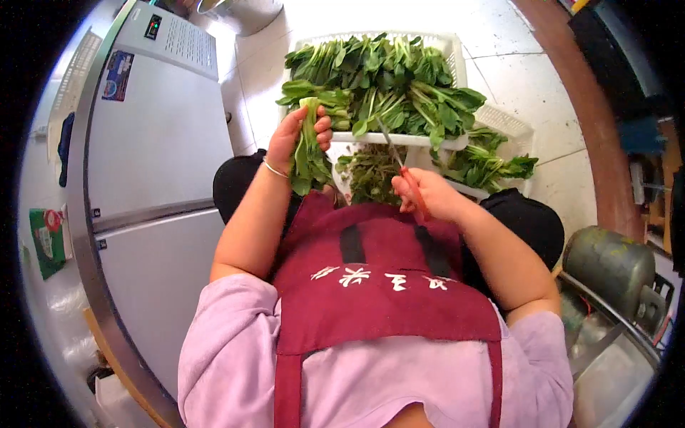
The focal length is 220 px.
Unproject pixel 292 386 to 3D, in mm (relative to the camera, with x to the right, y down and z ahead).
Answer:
(-46, 120, 124)

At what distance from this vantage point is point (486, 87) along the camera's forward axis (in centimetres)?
65.2

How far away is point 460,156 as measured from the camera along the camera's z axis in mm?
696

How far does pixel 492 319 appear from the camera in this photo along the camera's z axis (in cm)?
18.4

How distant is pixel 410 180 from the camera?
29.4cm

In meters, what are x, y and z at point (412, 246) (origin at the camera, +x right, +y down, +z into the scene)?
(0.097, 0.039, 0.355)

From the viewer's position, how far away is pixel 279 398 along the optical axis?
0.375 ft

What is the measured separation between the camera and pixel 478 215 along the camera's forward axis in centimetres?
27.5

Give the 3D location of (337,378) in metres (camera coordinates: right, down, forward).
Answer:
(-0.014, 0.120, 0.139)

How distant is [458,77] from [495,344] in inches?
20.29

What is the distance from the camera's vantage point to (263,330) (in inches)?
6.34

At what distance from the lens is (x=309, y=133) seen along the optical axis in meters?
0.298

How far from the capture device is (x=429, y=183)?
0.298m
